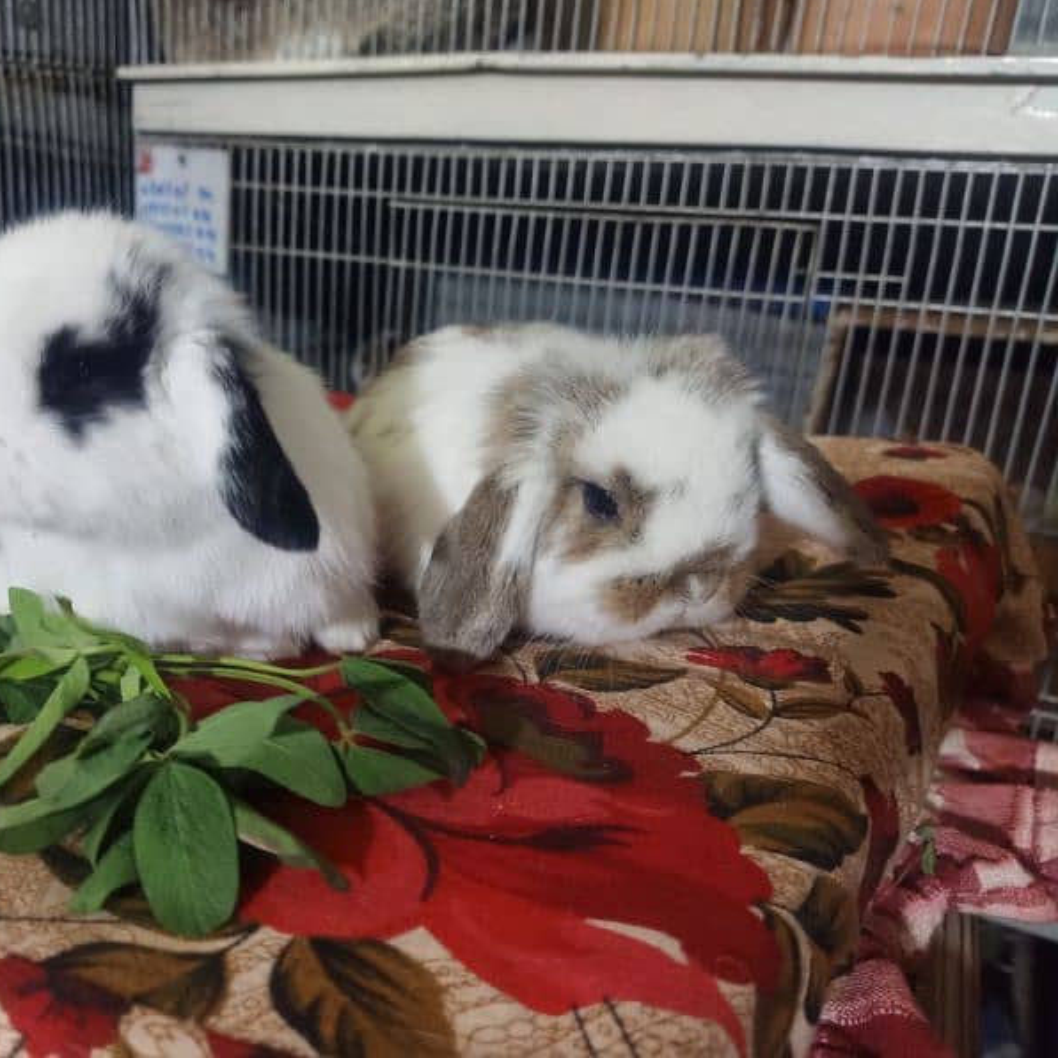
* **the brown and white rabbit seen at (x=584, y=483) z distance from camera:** 516 mm
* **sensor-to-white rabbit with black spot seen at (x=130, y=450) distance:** 439 mm
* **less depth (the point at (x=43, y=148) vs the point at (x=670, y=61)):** the point at (x=670, y=61)
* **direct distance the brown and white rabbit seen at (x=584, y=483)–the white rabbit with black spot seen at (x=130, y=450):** 178 mm
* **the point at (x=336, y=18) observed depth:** 867 mm
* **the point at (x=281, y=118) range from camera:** 888 mm
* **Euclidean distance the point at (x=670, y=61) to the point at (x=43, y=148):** 428 mm
